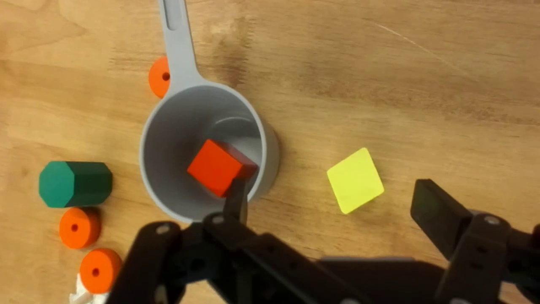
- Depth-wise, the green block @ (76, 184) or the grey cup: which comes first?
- The grey cup
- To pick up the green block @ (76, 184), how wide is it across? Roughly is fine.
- 4 cm
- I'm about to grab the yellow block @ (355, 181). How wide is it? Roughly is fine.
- 3 cm
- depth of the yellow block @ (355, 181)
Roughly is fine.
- 19 cm
